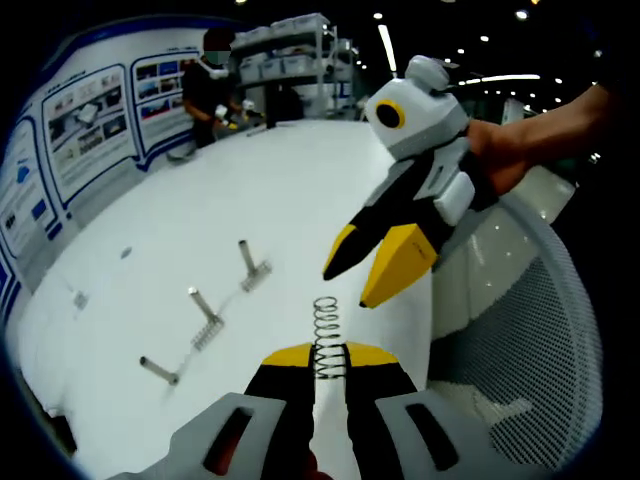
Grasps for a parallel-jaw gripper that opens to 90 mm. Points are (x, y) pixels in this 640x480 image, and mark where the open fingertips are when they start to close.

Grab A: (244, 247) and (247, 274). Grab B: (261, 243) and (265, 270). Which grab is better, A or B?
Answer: A

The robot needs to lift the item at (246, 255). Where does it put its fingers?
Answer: [[230, 261], [267, 257]]

